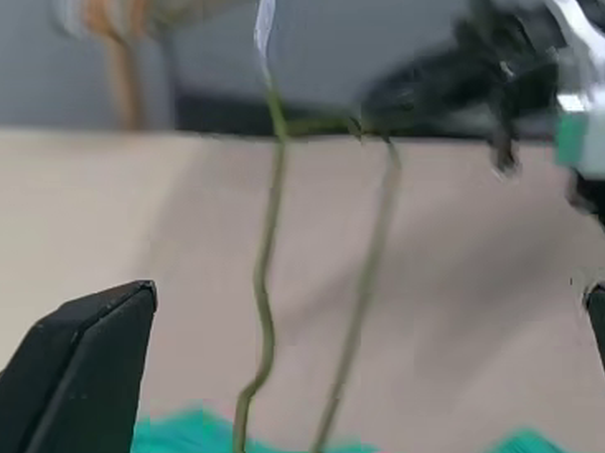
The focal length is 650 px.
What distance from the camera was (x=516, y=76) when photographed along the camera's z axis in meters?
0.308

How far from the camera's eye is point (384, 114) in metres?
0.342

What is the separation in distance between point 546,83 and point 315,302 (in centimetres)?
22.2

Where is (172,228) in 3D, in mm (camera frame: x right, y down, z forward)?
(-113, 2, 562)

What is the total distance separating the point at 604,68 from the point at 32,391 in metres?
0.292

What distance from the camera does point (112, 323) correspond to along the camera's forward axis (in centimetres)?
8.3

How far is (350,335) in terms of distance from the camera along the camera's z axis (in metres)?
0.430

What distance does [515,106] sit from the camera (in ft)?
1.034

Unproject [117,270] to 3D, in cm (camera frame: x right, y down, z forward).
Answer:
(-14.3, 3.5, 50.3)

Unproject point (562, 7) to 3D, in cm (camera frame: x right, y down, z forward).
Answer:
(12.1, -10.2, 30.9)

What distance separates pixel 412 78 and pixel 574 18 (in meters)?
0.080

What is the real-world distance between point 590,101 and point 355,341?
8.21 inches

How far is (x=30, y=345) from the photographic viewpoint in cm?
7.5

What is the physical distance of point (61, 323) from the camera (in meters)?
0.080

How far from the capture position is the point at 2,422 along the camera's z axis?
64 millimetres

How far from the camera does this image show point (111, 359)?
0.082m
